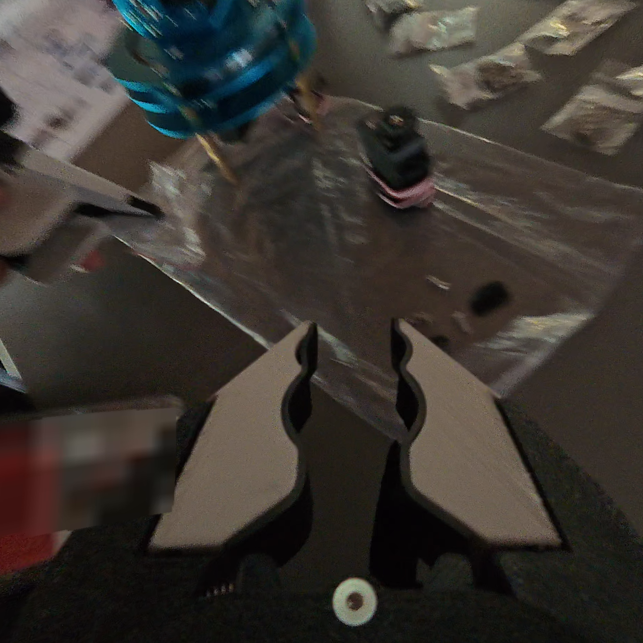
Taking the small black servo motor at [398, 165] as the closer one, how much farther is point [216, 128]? 4.6 centimeters.
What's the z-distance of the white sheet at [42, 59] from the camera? 48.6 centimeters.
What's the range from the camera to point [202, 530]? 6.3 centimeters.
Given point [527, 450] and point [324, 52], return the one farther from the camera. Point [324, 52].
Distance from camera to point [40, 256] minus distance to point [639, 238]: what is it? 7.2 centimeters.
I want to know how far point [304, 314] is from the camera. 21.6 centimeters.
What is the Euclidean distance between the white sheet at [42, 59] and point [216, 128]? 38.3 centimeters.
